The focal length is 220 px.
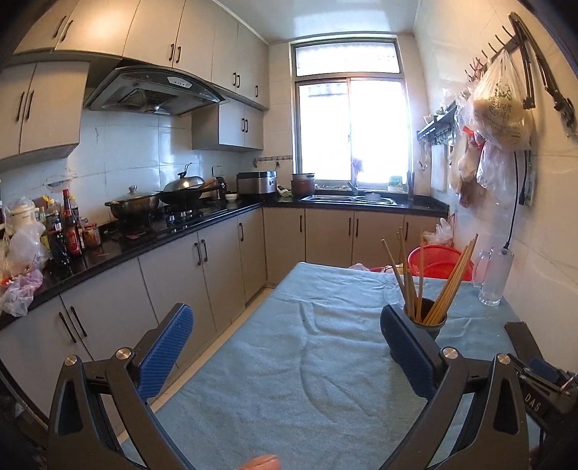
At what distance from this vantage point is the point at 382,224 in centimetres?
145.5

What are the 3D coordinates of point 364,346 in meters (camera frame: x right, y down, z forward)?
(0.143, 0.196, 0.364)

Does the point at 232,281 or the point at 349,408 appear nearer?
the point at 349,408

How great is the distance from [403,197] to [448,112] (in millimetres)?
996

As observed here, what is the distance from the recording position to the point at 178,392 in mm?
255

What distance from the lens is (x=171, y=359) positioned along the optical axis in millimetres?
79

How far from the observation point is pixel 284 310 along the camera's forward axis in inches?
19.18

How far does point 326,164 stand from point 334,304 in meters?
1.846

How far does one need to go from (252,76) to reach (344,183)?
4.485ft

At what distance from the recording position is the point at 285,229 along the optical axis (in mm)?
1742

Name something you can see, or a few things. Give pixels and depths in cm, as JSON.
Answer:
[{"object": "towel", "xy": [307, 344], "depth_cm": 38.2}, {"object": "cup", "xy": [432, 322], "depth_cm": 28.9}, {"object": "wok", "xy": [181, 195], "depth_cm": 122.6}]

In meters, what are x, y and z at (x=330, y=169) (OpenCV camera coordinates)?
(0.423, -0.704, 2.090)

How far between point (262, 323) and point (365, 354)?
0.711 feet

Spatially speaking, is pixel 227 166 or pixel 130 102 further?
pixel 227 166

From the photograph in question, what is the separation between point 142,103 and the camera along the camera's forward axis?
3.008 ft

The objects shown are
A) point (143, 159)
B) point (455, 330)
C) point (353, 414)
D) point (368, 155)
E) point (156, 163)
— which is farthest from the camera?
point (368, 155)

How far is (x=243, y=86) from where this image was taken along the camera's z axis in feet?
4.944

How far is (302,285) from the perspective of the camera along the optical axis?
0.595 m
